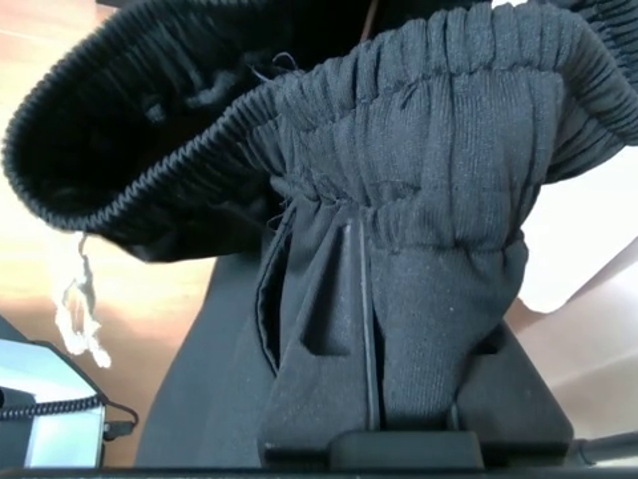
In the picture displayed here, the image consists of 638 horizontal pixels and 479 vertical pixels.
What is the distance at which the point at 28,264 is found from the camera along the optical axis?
3.635ft

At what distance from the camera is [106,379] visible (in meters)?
1.043

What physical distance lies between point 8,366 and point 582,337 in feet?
3.181

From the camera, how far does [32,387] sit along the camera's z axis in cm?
74.9

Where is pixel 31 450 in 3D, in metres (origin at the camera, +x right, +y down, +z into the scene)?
(-0.465, 0.342, 0.726)

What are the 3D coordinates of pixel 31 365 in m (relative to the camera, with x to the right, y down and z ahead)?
(-0.490, 0.215, 0.767)

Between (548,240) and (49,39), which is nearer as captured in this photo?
(548,240)

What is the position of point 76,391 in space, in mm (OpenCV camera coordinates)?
(-419, 264, 773)

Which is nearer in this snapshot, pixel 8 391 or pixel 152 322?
pixel 8 391

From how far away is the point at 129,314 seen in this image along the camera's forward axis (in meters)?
1.139

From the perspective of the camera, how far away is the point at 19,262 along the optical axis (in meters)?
1.102

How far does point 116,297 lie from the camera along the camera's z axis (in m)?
1.149

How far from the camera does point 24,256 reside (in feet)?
3.656

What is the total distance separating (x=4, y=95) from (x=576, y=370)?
1.630m

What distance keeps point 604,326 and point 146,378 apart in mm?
997

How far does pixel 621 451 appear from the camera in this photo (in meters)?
0.358

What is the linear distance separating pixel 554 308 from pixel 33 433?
87.8cm

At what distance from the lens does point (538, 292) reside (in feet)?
2.203

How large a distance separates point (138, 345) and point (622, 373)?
1.048 meters

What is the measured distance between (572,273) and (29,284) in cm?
117.9
